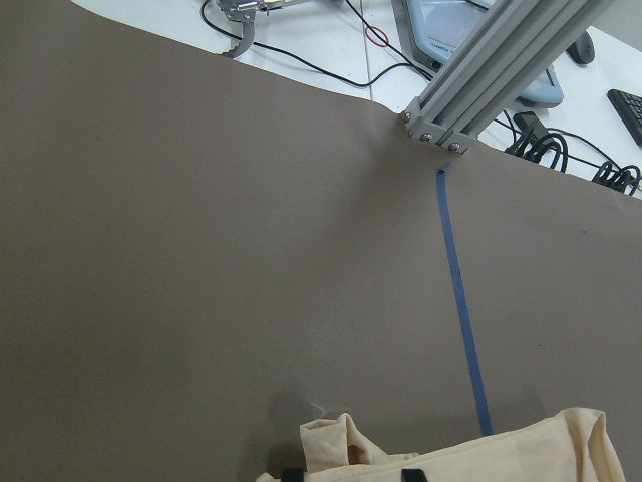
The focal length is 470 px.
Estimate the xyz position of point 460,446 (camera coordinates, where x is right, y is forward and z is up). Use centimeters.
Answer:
(7.7, 25.8, -11.2)

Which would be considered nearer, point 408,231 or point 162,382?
point 162,382

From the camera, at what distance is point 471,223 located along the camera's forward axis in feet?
1.369

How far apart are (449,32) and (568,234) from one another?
44.3 cm

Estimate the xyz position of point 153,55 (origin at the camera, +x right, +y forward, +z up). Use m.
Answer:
(-0.128, 0.357, 0.144)

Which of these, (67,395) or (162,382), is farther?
(162,382)

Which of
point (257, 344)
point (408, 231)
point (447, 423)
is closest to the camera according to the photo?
point (257, 344)

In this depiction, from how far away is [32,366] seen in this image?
0.227m

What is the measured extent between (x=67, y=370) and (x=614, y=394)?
0.406 meters

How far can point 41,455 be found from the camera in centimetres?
21.1

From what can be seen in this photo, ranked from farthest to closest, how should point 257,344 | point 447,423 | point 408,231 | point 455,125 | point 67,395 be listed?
point 455,125 → point 408,231 → point 447,423 → point 257,344 → point 67,395

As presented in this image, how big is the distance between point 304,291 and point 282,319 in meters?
0.027

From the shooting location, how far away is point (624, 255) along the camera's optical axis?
1.636 ft

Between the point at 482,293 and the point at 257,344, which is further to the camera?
the point at 482,293

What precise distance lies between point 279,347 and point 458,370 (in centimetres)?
13.5

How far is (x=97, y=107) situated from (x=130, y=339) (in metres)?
0.163

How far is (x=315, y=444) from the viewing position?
23.4 cm

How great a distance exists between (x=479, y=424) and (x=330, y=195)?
19.5 cm

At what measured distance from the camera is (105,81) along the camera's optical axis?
0.326 m

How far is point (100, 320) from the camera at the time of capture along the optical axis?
0.250 metres

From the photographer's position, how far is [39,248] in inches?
10.02

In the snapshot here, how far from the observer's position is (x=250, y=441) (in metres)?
0.251

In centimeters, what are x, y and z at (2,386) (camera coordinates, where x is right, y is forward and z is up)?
(-15.0, 21.8, -6.7)
